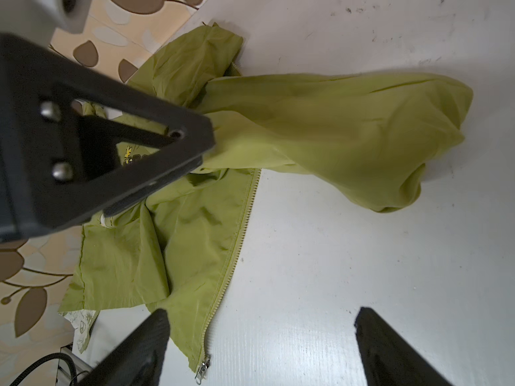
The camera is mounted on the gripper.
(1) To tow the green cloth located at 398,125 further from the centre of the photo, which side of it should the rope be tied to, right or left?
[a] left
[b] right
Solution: [b] right
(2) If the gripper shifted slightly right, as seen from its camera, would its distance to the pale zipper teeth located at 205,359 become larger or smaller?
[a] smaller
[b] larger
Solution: [b] larger
